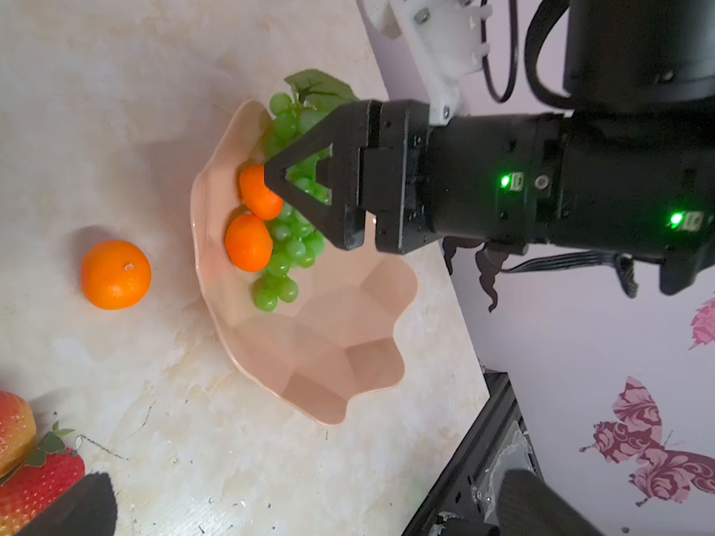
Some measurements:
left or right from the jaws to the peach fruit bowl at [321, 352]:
Right
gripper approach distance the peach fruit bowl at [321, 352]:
9 inches
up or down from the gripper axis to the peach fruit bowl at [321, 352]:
Down
